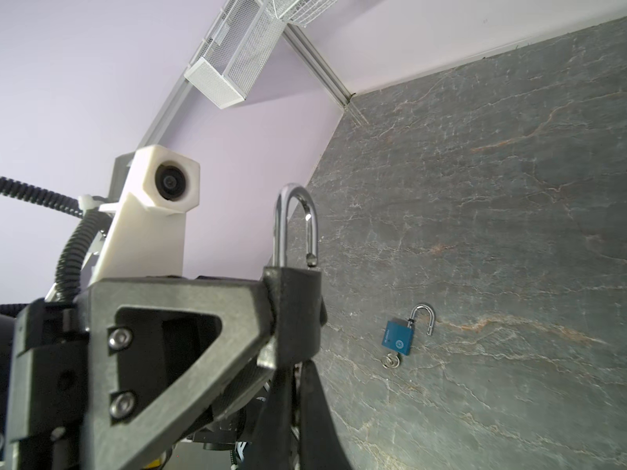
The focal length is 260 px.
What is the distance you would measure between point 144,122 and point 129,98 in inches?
1.98

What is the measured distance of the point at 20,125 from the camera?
0.437 m

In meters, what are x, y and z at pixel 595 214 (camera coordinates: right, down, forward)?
(0.309, -0.021, 0.318)

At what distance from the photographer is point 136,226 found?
0.139 meters

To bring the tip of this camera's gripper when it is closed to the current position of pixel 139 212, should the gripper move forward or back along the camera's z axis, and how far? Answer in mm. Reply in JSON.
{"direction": "forward", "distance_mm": 44}

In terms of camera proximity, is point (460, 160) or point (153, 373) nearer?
point (153, 373)

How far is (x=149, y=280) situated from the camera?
97mm

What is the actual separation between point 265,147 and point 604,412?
2.357 ft

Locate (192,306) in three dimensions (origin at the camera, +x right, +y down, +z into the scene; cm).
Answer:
(-4.1, 2.3, 8.8)

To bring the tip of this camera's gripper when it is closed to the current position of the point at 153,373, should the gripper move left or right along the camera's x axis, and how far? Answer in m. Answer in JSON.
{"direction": "left", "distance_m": 0.054}

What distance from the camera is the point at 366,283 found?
48.3 cm

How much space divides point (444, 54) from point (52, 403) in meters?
0.740

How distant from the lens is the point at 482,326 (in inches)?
13.55

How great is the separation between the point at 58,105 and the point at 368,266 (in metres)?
0.657

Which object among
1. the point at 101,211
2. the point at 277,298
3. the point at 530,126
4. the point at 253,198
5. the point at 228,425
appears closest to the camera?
the point at 277,298

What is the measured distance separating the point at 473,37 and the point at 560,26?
126mm

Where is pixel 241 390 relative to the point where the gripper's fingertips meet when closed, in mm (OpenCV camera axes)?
(-26, 22, 29)

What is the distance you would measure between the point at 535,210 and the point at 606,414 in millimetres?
205

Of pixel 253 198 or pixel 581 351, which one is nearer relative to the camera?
pixel 581 351

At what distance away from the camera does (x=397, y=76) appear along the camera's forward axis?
2.208 feet

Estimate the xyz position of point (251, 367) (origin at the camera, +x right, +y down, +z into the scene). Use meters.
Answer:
(-0.030, 0.059, 0.125)

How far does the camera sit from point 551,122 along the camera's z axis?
38.8 centimetres

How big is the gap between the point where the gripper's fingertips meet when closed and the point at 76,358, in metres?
0.084

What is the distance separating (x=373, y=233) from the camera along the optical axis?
1.707ft

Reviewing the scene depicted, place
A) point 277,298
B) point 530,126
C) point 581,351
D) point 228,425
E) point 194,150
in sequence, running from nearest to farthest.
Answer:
point 277,298
point 581,351
point 228,425
point 530,126
point 194,150

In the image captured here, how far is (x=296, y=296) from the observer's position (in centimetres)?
8.9

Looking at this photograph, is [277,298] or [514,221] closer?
[277,298]
